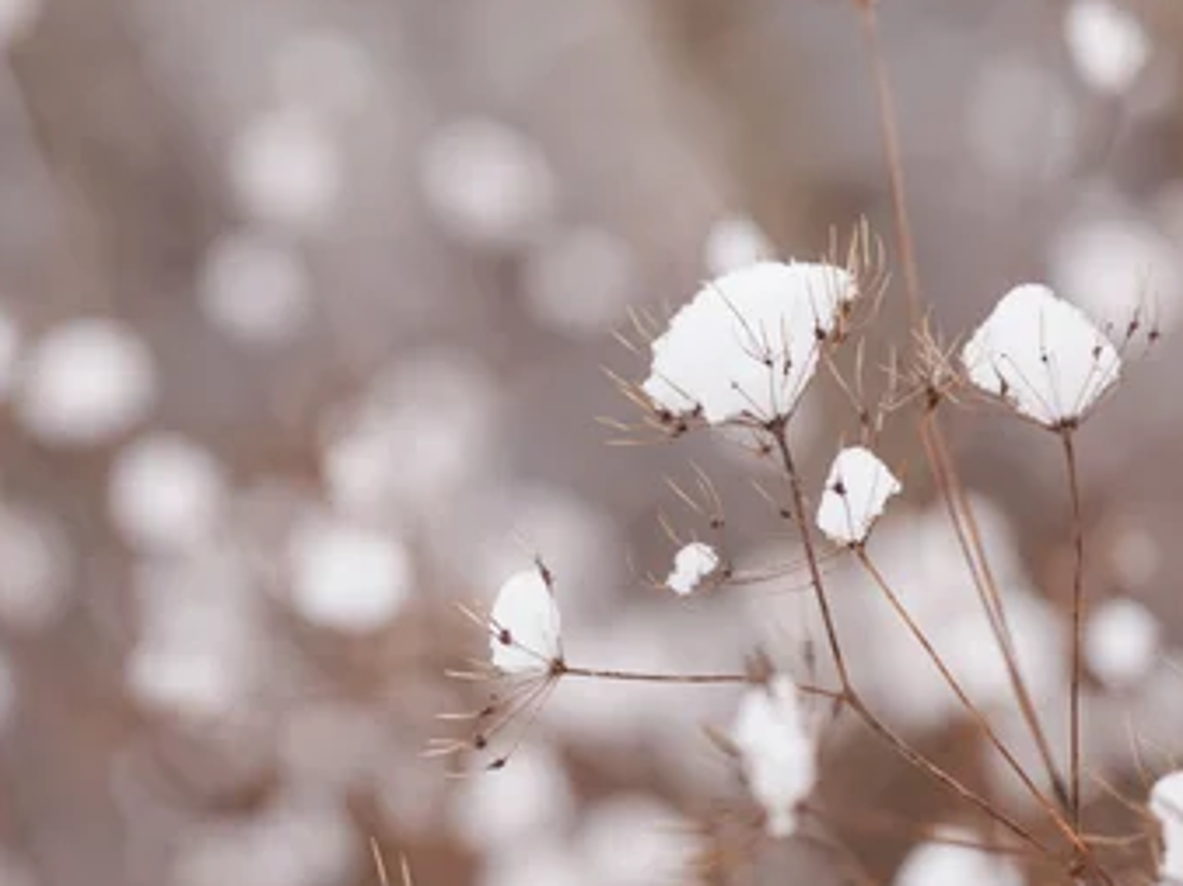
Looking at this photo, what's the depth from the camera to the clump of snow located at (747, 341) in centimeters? 34.2 cm
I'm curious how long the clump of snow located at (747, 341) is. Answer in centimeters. 3.0 cm
